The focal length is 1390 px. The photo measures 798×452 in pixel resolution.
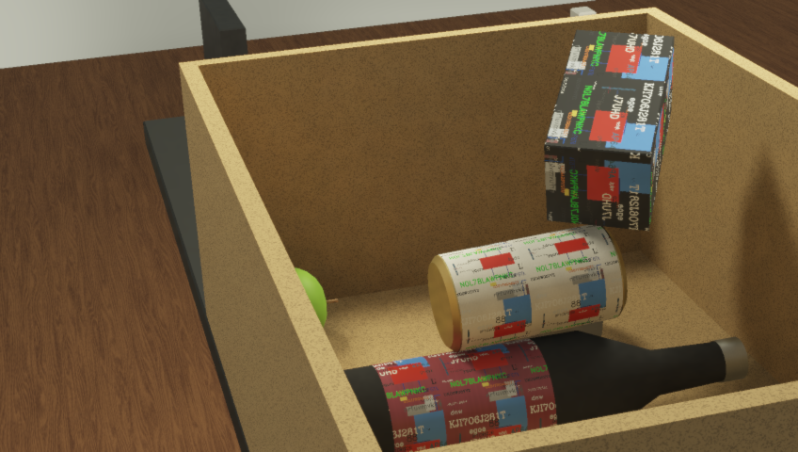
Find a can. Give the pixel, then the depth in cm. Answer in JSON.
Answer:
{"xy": [527, 286], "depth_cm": 91.0}

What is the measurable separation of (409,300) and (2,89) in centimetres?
401.2

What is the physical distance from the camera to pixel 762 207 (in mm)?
1010

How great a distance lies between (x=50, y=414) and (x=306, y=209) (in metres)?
1.866

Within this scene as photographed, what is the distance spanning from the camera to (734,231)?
3.474 ft

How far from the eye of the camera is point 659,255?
3.950ft

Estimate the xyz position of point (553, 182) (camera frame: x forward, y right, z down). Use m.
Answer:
(0.926, 0.103, -0.029)

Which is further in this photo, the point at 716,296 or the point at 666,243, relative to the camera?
the point at 666,243

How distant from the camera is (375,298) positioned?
1.178m

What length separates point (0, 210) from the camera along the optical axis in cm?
387.1

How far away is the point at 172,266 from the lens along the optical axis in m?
3.487

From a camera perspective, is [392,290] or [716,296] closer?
[716,296]

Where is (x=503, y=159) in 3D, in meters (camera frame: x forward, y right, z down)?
(1.173, 0.088, -0.056)

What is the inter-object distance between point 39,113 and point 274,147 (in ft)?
12.137

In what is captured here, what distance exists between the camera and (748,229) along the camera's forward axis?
1.036 meters

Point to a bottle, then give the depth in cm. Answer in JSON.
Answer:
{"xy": [528, 386], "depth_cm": 91.1}

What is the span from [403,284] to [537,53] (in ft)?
0.744

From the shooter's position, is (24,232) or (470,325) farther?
(24,232)

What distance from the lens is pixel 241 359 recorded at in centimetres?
93.9
